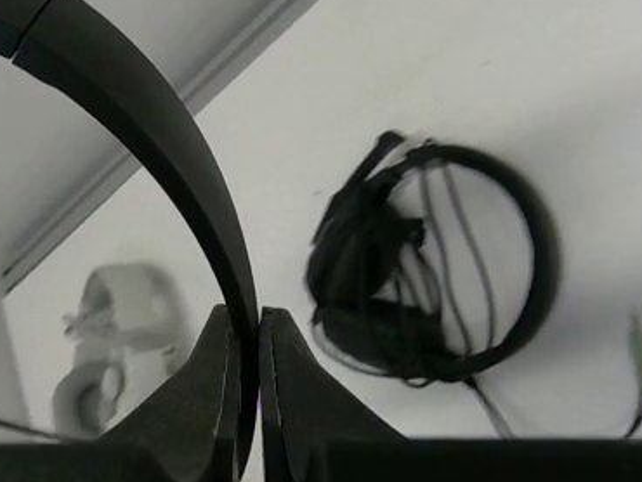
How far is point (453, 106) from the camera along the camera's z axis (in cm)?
51.6

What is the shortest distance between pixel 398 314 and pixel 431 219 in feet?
0.273

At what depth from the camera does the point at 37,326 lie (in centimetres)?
94.8

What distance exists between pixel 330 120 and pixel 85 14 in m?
0.499

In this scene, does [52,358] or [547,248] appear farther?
[52,358]

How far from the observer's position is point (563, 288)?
0.471 meters

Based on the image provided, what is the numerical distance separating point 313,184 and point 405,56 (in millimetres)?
138

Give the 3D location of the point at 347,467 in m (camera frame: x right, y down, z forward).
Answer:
(0.001, 0.011, 0.034)

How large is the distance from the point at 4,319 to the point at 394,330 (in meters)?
0.840

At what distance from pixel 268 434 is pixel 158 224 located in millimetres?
699

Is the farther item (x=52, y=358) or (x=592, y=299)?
(x=52, y=358)

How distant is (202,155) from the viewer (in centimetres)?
11.3

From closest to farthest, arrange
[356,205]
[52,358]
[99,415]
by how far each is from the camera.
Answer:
[356,205]
[99,415]
[52,358]

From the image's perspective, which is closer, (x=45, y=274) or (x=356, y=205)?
(x=356, y=205)

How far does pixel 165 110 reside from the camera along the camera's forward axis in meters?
0.106

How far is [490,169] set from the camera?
1.523 feet

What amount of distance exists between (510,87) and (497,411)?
0.231m

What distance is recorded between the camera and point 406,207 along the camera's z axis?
0.542m

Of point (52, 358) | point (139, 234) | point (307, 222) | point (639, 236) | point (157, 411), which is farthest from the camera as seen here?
point (52, 358)

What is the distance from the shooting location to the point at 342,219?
50.9 centimetres

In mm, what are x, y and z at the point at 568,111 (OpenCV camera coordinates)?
(163, -86, 462)

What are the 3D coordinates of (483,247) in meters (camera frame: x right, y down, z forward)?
(0.117, 0.004, 0.507)

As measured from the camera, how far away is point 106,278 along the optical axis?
699mm
